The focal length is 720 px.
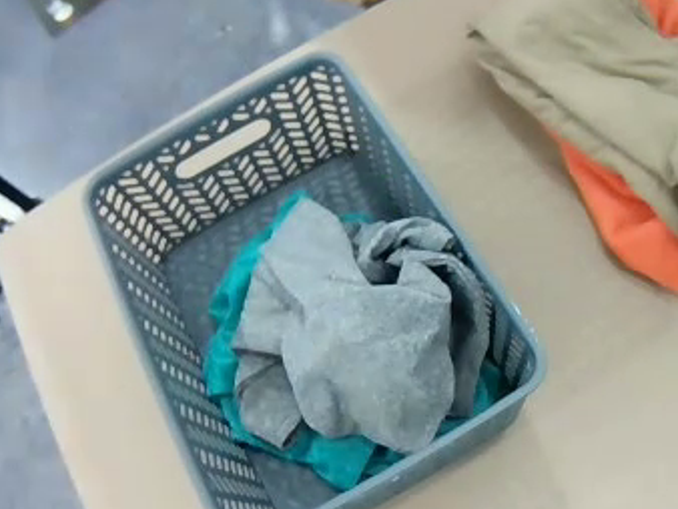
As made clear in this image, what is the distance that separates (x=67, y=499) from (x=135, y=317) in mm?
1207

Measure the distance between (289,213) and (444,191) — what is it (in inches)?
5.87

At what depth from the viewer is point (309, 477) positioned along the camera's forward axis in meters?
0.532

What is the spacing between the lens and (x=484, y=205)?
59.7 centimetres

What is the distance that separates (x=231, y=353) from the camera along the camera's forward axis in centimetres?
53.3

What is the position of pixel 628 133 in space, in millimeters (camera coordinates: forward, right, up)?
(522, 221, 96)

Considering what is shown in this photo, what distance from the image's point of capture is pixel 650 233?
0.526m

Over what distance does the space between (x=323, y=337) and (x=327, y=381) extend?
0.101 feet

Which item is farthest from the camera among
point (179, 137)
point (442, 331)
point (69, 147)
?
point (69, 147)

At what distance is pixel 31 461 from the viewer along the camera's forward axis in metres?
1.528

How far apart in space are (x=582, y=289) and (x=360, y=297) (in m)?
0.221

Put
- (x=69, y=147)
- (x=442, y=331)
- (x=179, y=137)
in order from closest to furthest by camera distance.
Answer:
(x=442, y=331)
(x=179, y=137)
(x=69, y=147)

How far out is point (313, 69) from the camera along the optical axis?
54.7 cm

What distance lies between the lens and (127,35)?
79.28 inches

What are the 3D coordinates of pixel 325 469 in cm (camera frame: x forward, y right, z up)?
(50.9, -1.1, -15.6)

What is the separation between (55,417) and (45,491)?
1056 millimetres

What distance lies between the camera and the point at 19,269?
2.204ft

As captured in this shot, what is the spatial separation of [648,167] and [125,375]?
460 mm

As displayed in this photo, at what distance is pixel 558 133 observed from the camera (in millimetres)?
564

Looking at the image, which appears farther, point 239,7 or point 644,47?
point 239,7

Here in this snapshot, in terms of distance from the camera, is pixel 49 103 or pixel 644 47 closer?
pixel 644 47

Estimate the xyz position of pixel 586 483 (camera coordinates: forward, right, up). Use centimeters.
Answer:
(49.0, 18.0, -16.8)

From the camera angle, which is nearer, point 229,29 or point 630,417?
point 630,417
